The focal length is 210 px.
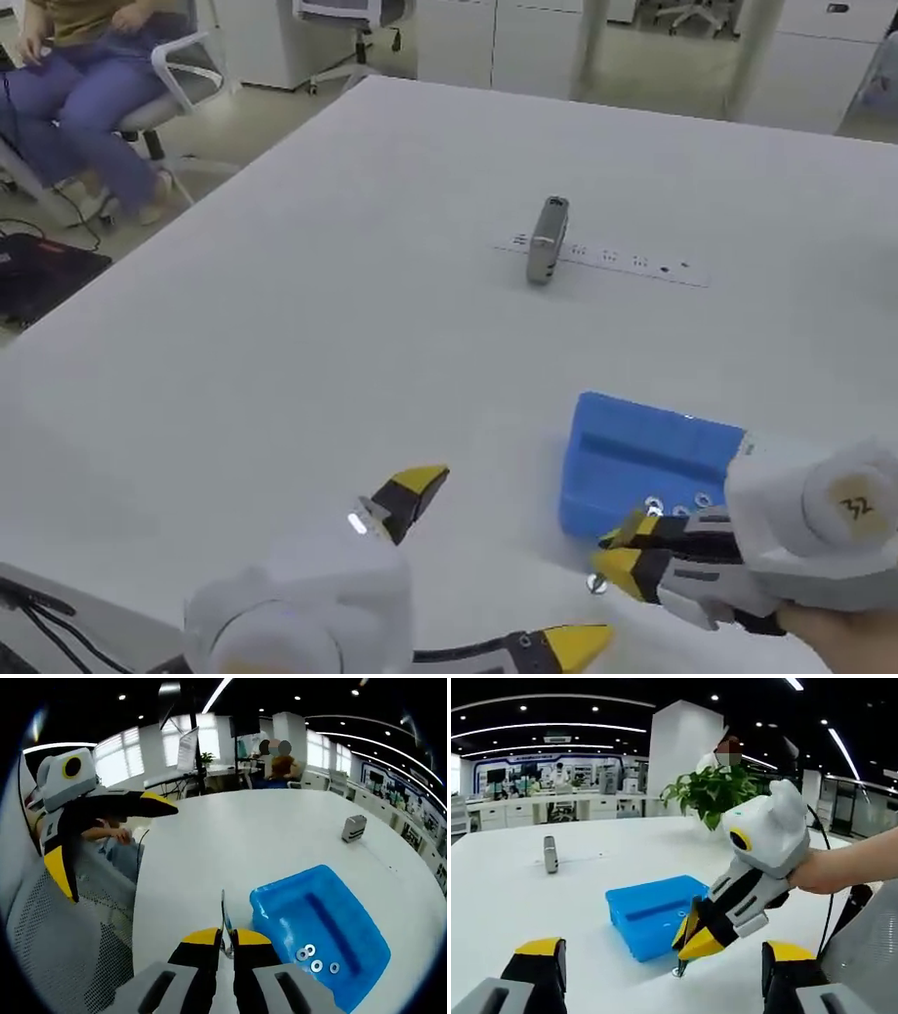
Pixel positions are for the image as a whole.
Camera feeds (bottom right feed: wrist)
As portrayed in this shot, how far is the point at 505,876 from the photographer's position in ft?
1.237

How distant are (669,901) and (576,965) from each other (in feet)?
0.674

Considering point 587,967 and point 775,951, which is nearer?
point 775,951

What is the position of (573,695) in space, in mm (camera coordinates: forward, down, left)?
(2585, -2645, 1758)

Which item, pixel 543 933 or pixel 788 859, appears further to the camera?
pixel 543 933

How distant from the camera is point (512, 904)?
28.9 cm

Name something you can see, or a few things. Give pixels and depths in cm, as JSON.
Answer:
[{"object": "container", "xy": [646, 912], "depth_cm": 33.7}]

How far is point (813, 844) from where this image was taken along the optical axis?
3.207ft

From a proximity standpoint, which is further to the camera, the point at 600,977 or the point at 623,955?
the point at 623,955

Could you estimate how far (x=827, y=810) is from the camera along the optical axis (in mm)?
4374

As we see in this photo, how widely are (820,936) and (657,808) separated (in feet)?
10.512

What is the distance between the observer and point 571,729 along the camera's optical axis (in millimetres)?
4010

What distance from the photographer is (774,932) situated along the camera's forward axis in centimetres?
30.4

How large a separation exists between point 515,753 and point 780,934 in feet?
20.337

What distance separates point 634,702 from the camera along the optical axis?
3.077 metres

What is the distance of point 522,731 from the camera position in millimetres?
3451

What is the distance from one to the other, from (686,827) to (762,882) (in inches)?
35.57

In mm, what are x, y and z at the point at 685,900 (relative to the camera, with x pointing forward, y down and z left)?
(386, 104, -22)
